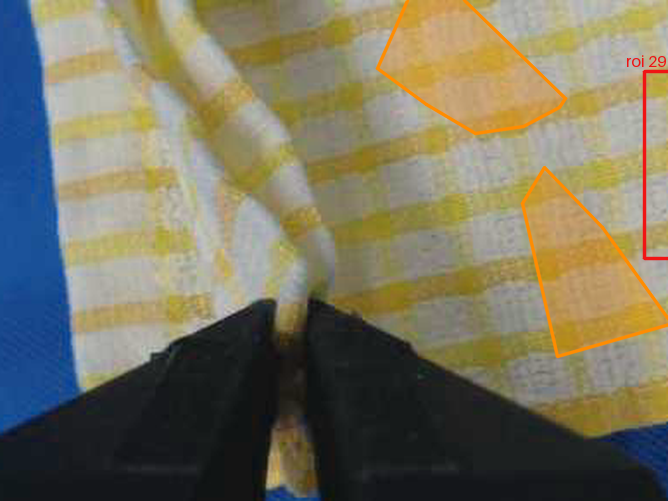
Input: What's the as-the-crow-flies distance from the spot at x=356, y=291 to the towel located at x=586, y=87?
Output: 5.5 cm.
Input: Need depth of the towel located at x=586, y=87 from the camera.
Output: 20.3 cm.
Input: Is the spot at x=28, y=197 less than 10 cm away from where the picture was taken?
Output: No.
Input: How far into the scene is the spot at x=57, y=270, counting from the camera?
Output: 23.1 cm.
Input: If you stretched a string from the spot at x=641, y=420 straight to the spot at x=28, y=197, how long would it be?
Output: 13.3 cm.
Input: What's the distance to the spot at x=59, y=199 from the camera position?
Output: 20.7 cm.
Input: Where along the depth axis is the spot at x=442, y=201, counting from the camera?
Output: 20.0 cm.
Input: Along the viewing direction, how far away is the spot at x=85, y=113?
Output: 21.3 cm.
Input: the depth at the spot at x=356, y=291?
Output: 19.8 cm.
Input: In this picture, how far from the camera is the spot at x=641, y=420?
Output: 19.0 cm.
